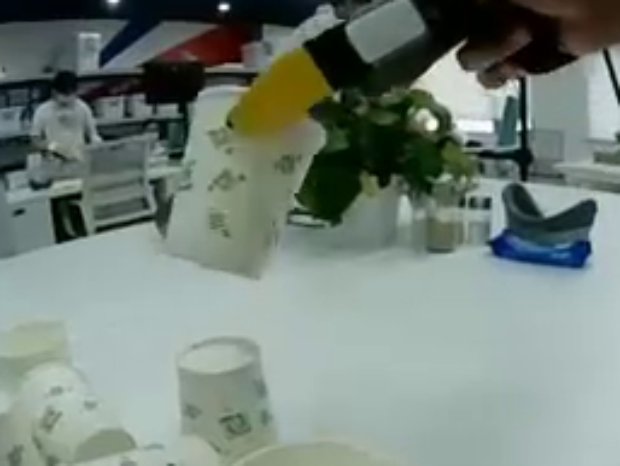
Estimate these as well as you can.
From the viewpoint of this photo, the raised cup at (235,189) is 0.2 meters away.
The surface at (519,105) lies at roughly 2.1 meters from the camera.
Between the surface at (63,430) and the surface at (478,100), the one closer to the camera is the surface at (63,430).
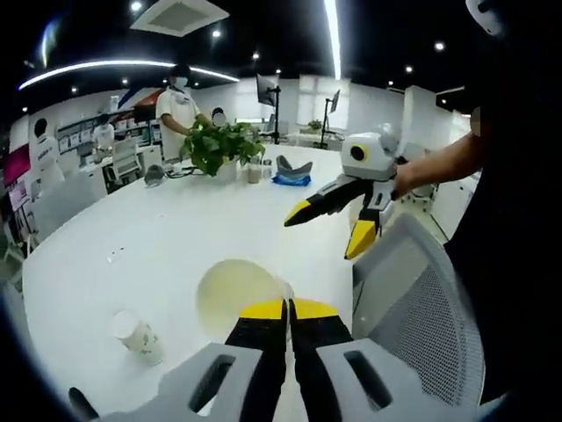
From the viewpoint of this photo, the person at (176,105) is 1.2 meters away.
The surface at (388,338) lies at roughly 0.2 meters from the camera.
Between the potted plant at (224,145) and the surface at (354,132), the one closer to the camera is the potted plant at (224,145).
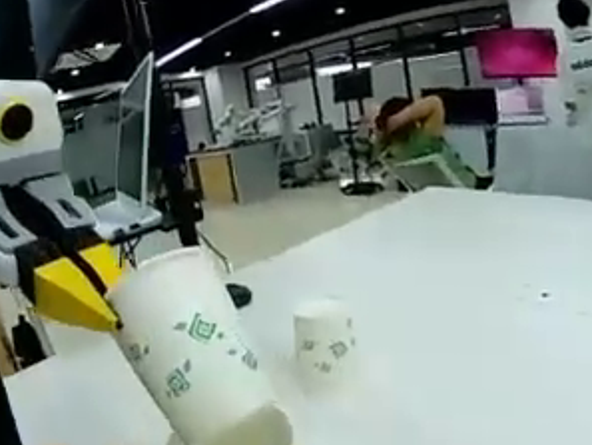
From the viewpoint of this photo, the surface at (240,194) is 5.1 meters away.
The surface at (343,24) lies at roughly 5.4 meters from the camera.
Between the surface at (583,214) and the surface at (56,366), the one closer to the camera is the surface at (56,366).
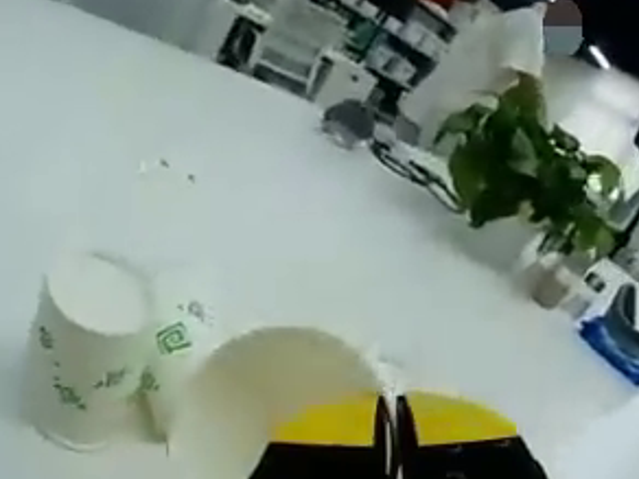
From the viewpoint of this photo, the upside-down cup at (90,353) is 0.2 meters away.
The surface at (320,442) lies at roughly 0.1 meters from the camera.
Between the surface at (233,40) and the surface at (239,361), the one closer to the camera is the surface at (239,361).
